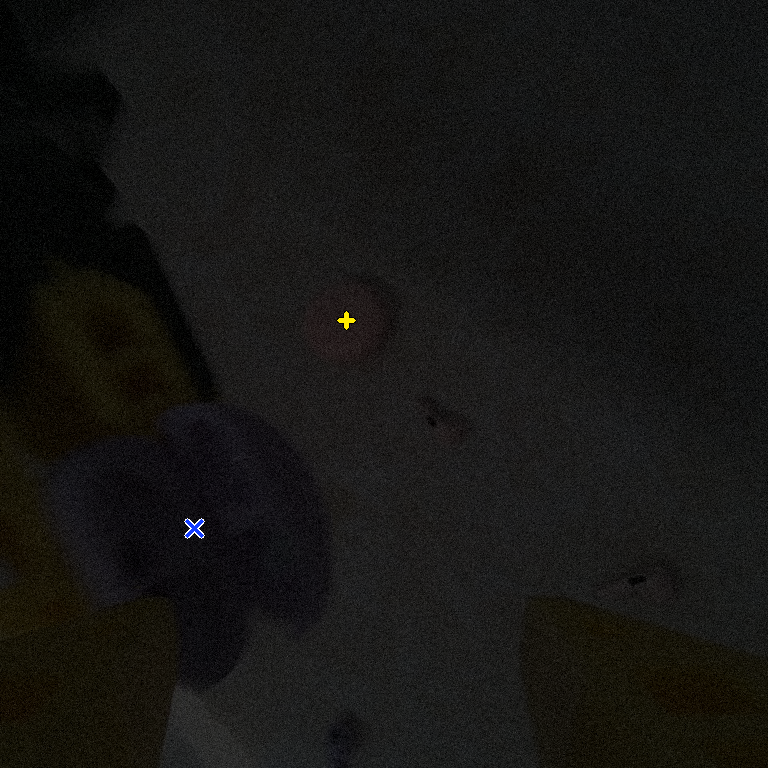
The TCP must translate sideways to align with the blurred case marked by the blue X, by 0.028 m left.
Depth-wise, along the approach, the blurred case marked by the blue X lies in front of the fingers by 0.022 m.
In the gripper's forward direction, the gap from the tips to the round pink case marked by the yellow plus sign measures 0.260 m.
